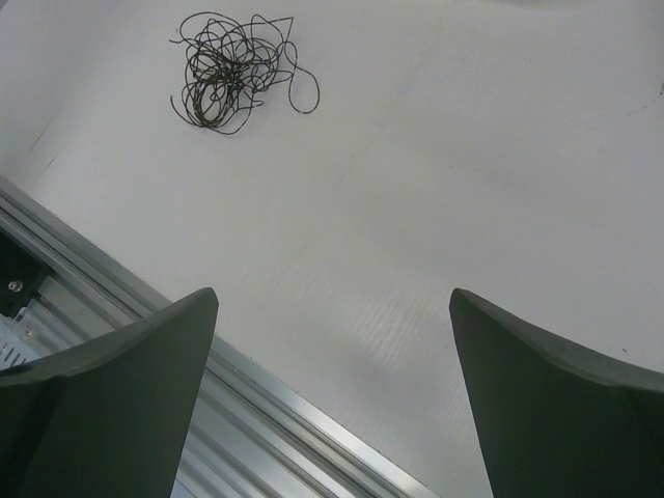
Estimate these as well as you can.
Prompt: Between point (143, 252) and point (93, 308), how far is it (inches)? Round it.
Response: About 3 inches

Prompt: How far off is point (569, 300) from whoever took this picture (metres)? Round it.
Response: About 0.34 metres

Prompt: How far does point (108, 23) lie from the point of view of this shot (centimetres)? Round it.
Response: About 52 centimetres

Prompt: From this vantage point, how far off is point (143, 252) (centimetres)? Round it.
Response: About 44 centimetres

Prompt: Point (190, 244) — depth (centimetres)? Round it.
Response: About 43 centimetres

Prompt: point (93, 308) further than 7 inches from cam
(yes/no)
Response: Yes

